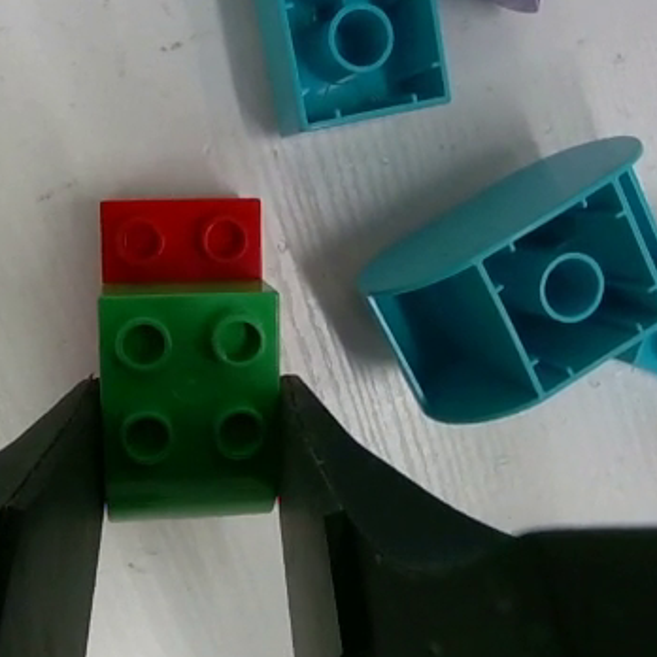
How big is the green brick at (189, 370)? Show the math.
True size ≈ 4.3 cm
Endpoints: (188, 286), (192, 514)
Size in the image = √((192 − 188)² + (514 − 286)²) = 228 px
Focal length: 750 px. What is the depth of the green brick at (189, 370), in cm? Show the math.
Depth = focal length × true size ÷ size in the image = 750 × 4.3 ÷ 228 = 14.1 cm
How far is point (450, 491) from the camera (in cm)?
18.5
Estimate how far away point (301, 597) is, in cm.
10.2
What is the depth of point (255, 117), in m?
0.165
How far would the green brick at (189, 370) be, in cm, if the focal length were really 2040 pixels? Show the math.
Depth = focal length × true size ÷ size in the image = 2040 × 4.3 ÷ 228 = 38.5 cm
